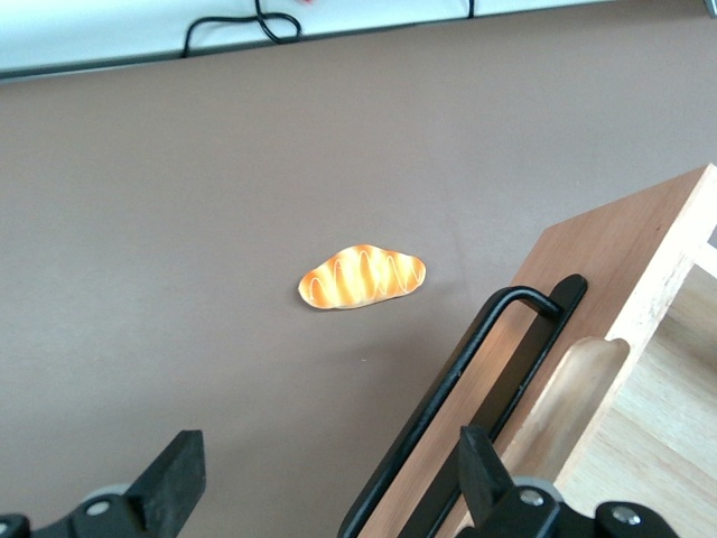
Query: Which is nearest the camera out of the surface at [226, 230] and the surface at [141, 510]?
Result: the surface at [141, 510]
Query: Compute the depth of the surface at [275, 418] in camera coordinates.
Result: 45.7 centimeters
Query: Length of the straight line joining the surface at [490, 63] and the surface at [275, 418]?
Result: 47.5 centimeters
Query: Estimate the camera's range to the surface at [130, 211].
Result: 46.8 centimeters
